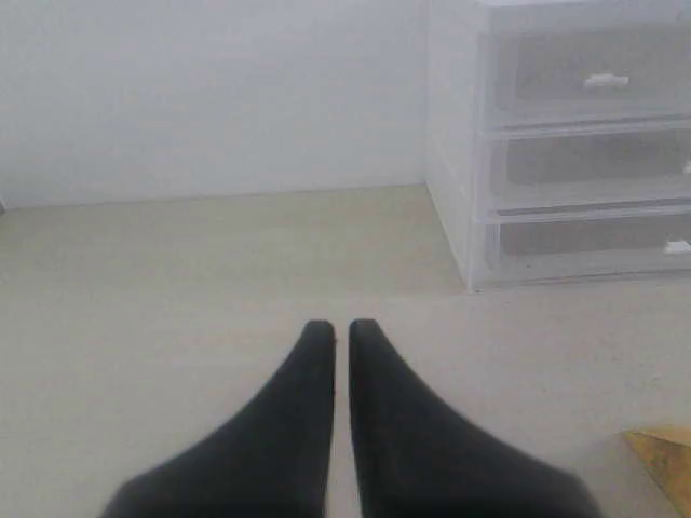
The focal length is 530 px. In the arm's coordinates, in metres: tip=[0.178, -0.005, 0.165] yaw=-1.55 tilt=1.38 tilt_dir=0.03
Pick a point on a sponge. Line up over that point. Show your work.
Sponge: at (664, 459)
Spot straight below the gripper: below the image
Gap right in the image: about 0.175 m
Gap up in the image: about 0.109 m
Image right, in the arm's axes = (cos(yaw), sin(yaw)) = (cos(-1.55), sin(-1.55)) = (0.021, -1.000)
Image up, in the arm's axes = (-sin(yaw), cos(yaw)) = (1.000, 0.021)
Move = gap right * image right + gap up * image up = 0.175 * (0.021, -1.000) + 0.109 * (1.000, 0.021) = (0.113, -0.173) m
New position = tip + move = (0.178, -0.005) + (0.113, -0.173) = (0.291, -0.178) m
Distance to move = sqrt(0.113^2 + (-0.173)^2) = 0.207 m
Lined up to begin with (within 0.02 m)? 0.207 >= 0.02, so no
